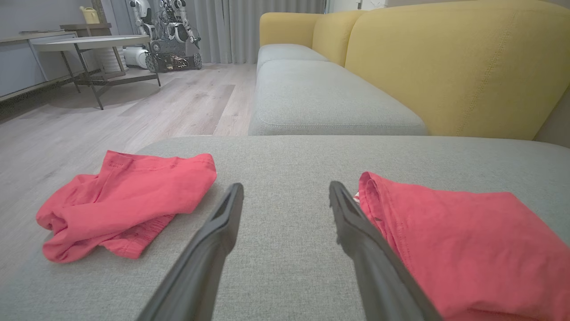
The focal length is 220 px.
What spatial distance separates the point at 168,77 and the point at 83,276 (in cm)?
290.0

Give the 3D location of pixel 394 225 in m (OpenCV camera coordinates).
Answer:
(0.106, 0.053, 0.210)

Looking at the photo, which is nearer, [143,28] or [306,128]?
[306,128]

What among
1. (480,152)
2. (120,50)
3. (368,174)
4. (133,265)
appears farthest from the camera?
(120,50)

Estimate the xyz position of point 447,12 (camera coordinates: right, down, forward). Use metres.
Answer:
(0.524, -0.510, 0.670)

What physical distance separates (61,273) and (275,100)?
2.152 ft

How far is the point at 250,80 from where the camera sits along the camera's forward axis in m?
2.502

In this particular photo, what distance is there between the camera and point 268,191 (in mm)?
307

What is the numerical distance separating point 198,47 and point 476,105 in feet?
10.932

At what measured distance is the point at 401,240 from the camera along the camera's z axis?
0.668 feet

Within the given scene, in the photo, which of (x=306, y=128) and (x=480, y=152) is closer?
(x=480, y=152)

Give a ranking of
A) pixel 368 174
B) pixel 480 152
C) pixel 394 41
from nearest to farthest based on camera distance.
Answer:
pixel 368 174
pixel 480 152
pixel 394 41

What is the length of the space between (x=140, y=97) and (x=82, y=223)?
2.073 m

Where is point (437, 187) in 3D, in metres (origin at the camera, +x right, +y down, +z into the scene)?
(0.224, 0.025, 0.316)

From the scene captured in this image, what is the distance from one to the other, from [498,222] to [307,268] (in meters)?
0.202

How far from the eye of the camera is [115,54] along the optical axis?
249.7 centimetres

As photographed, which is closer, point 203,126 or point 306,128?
point 306,128

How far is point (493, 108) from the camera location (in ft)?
1.901

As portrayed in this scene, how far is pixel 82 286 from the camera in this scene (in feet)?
0.656

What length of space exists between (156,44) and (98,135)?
2.060 metres

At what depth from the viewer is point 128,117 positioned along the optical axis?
149.7cm

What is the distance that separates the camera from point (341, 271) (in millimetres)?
215

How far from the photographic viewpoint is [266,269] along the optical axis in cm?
21.6
